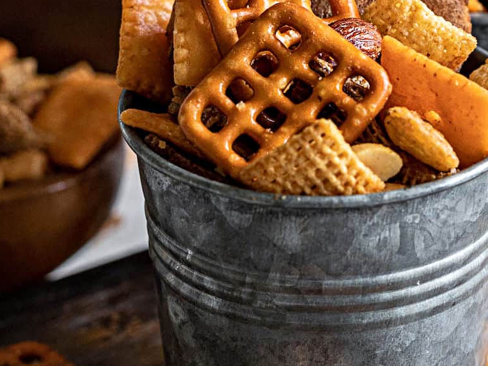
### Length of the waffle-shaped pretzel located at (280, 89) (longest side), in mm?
Approximately 37 millimeters.

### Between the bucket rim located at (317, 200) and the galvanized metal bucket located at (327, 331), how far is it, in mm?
Approximately 33 millimeters.

